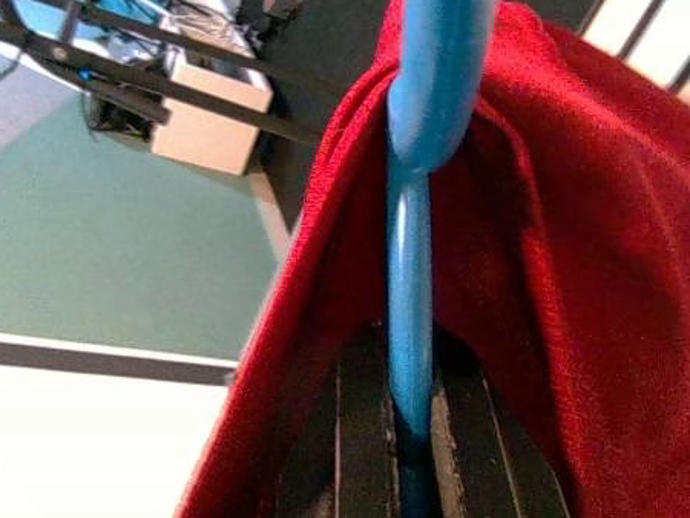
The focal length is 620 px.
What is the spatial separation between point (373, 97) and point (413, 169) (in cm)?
1.3

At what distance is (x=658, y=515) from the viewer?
4.10 inches

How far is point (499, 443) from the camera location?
73mm

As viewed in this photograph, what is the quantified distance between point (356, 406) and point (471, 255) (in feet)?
0.11

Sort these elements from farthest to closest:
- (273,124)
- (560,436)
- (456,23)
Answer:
(273,124) → (560,436) → (456,23)

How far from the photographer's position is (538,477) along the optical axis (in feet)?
0.23

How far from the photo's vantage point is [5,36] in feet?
2.16

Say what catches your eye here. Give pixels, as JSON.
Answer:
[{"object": "blue plastic hanger", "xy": [428, 124]}]

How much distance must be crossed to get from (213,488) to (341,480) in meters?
0.02

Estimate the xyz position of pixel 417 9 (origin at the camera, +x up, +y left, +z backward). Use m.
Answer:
(0.027, -0.008, -0.067)

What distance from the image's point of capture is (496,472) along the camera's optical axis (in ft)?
0.23

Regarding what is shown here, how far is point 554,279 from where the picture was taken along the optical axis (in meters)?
0.09

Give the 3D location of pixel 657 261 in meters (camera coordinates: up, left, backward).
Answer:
(0.000, -0.052, -0.102)

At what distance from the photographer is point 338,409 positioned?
78mm

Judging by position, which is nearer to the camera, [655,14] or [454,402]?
[454,402]

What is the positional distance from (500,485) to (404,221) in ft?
0.11

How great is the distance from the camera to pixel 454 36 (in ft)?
0.22

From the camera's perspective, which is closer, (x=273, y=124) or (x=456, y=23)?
(x=456, y=23)
